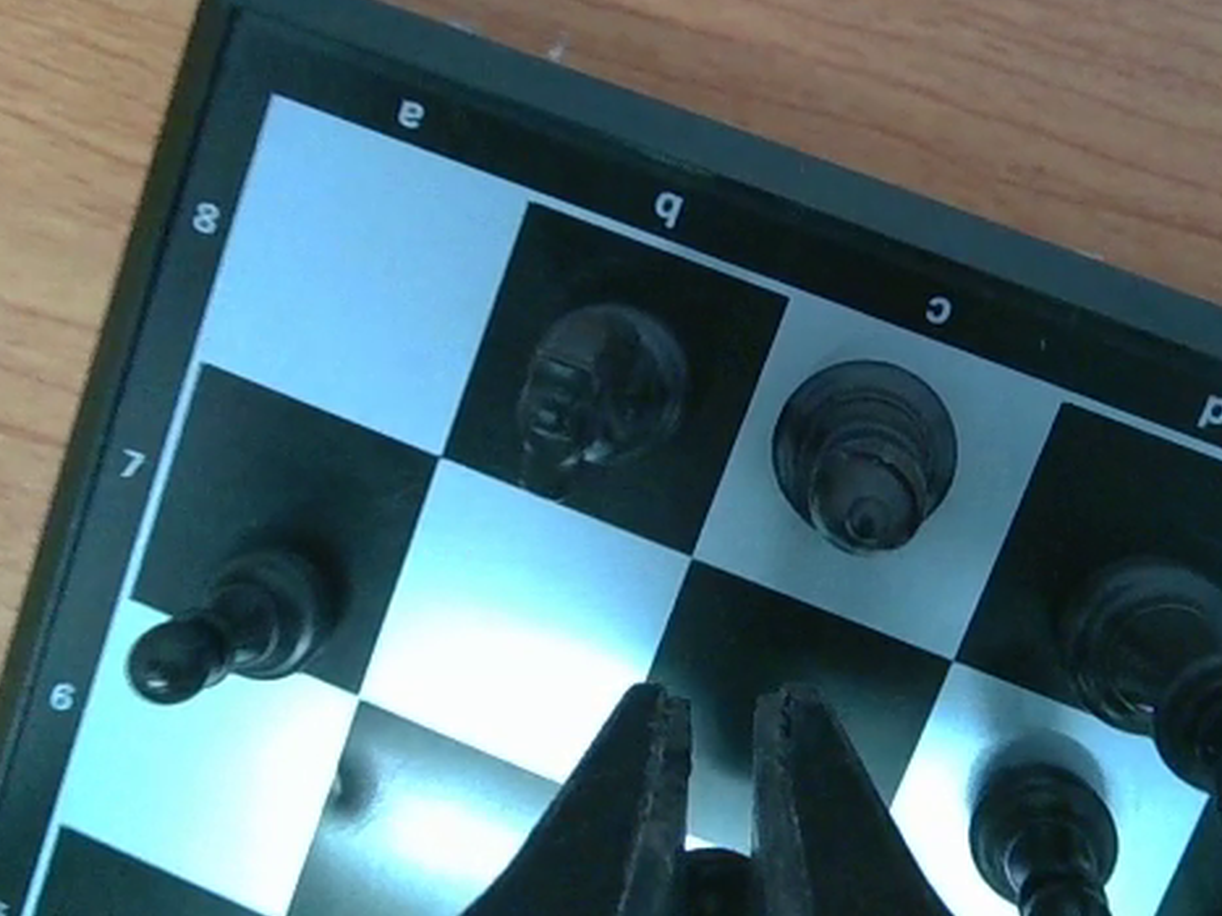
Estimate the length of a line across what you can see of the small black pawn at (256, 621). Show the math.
Real size: about 2.2 cm
Endpoints: (157, 703), (319, 570)
Size in the image = sqrt((319 - 157)^2 + (703 - 570)^2) = 210 px
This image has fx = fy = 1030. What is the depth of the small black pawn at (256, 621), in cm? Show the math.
Depth = focal length * real size / size in the image = 1030 * 2.2 / 210 = 10.8 cm
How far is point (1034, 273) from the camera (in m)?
0.110
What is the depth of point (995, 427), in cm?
11.2
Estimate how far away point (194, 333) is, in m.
0.121
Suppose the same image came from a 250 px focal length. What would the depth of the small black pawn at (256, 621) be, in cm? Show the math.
Depth = focal length * real size / size in the image = 250 * 2.2 / 210 = 2.6 cm
